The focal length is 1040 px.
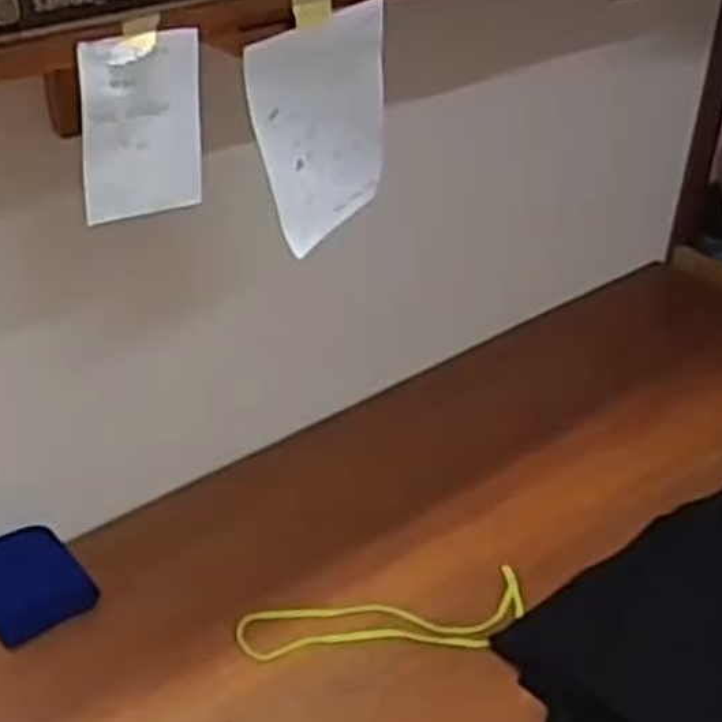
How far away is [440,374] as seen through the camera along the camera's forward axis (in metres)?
1.522

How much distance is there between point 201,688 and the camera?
1014mm

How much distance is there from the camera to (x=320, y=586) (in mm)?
1124

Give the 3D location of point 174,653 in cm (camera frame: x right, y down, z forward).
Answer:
(-19.1, 29.9, 105.1)

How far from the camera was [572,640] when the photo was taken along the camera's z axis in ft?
4.177

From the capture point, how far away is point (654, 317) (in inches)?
66.83

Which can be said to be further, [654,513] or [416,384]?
[416,384]

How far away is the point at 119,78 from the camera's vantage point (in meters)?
0.598

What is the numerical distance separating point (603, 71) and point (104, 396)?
0.973 metres

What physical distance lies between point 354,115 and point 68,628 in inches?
25.14

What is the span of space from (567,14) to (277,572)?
39.02 inches

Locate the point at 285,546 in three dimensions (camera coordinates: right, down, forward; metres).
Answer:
(-0.084, 0.208, 1.154)

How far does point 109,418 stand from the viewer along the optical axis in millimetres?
1144

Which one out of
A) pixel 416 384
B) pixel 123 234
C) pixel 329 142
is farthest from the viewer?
pixel 416 384

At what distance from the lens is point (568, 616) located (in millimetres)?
1294

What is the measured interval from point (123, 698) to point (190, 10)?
2.221 ft

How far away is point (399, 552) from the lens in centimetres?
115.1

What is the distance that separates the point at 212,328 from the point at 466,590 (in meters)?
0.400

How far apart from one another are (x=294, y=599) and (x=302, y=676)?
10.1cm

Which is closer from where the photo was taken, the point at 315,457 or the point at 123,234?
the point at 123,234

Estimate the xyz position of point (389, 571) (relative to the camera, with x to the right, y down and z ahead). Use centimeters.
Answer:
(3.1, 23.1, 113.7)

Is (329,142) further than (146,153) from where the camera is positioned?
Yes

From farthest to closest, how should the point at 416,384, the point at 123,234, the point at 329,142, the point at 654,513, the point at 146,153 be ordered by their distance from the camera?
the point at 416,384
the point at 654,513
the point at 123,234
the point at 329,142
the point at 146,153
